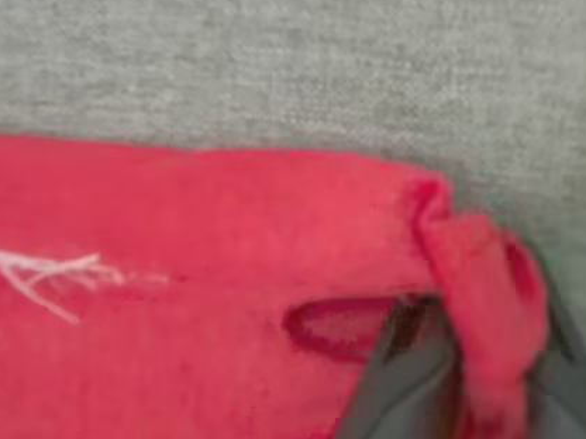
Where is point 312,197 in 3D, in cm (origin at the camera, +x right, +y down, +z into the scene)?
(0.3, -0.3, 9.2)

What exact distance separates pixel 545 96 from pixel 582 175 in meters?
0.011

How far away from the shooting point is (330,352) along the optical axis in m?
0.094

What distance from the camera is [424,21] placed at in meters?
0.089

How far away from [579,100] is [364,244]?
3.3 cm

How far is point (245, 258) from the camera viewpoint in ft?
0.315

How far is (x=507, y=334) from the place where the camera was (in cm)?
7.5

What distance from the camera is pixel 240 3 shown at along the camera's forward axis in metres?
0.099

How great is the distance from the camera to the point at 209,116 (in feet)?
0.331

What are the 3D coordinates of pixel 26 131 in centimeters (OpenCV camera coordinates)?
(-3.8, -1.3, 11.3)

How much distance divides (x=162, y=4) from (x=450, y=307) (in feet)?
0.194

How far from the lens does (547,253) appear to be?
0.271 feet

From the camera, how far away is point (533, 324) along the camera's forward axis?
0.076 m

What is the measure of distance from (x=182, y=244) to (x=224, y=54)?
2.7 cm

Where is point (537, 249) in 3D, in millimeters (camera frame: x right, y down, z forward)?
(30, 4, 83)

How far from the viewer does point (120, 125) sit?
10.7 cm

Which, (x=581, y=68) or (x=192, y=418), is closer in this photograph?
(x=581, y=68)

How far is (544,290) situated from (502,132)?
0.068ft

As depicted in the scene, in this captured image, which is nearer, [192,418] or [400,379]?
[400,379]
